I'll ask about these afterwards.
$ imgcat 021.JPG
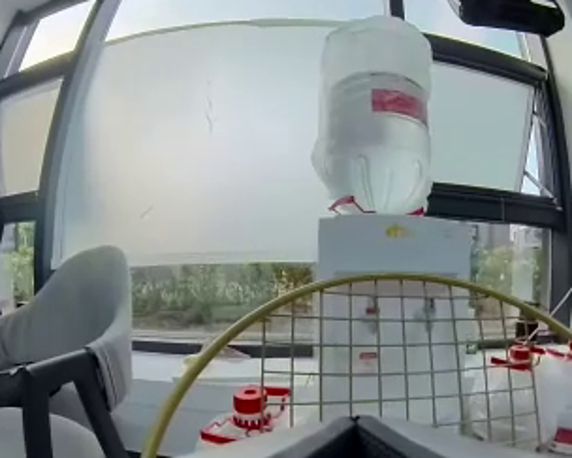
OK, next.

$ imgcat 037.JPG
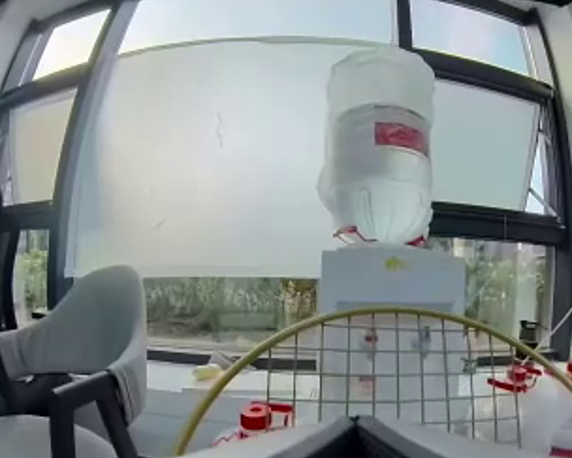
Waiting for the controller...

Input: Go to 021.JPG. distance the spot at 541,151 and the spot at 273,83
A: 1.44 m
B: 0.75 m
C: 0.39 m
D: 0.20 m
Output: A
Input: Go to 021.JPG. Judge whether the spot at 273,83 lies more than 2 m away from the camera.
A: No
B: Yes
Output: A
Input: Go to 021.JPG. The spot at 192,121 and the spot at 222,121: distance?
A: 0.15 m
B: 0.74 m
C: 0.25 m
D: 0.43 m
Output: A
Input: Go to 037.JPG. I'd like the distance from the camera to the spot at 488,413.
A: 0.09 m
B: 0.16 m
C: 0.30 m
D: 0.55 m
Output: D
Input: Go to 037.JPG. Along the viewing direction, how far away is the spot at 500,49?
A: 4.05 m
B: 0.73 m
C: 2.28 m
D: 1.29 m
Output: D
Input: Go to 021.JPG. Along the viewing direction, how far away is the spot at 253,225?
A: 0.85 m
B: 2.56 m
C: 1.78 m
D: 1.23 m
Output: D
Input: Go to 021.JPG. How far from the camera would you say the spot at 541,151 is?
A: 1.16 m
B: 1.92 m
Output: A
